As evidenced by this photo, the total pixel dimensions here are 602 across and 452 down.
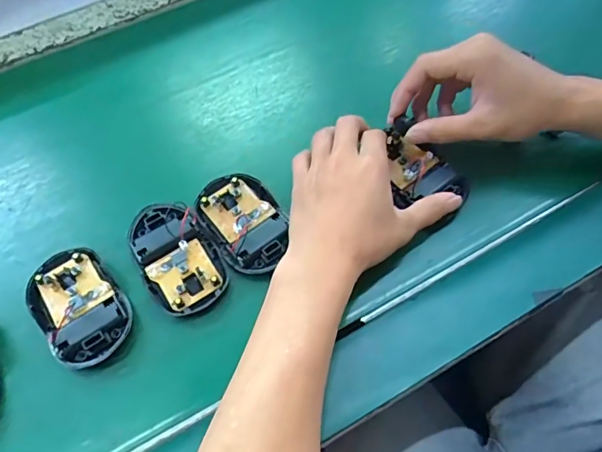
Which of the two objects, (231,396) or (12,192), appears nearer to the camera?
(231,396)

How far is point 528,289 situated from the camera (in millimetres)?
352

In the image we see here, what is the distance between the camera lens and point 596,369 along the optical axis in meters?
0.463

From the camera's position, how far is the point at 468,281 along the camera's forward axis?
0.356 meters

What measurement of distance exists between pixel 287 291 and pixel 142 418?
161mm

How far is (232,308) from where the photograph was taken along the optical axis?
372mm

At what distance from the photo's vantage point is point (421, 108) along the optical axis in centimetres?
41.8

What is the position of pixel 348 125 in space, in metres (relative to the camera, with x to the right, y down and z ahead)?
(0.038, -0.080, 0.378)

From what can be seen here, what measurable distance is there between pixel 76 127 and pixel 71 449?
0.939 feet

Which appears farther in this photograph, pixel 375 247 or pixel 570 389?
pixel 570 389

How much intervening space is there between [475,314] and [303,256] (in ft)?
0.454

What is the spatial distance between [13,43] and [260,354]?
45.1cm

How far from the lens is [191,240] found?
0.374m

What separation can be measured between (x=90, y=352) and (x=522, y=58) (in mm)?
376

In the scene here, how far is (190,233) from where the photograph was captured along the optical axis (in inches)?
14.69

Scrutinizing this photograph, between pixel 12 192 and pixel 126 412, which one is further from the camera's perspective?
pixel 12 192

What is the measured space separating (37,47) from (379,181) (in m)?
0.411

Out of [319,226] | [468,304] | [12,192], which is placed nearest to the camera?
[319,226]

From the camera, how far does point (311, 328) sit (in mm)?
286

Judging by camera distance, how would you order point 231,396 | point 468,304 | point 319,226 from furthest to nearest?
point 468,304
point 319,226
point 231,396

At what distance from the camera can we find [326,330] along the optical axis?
29.1 cm

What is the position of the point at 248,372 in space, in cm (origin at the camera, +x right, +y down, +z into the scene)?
(-3.1, 8.6, 28.2)

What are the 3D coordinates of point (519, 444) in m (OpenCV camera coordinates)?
(0.204, 0.204, 0.441)
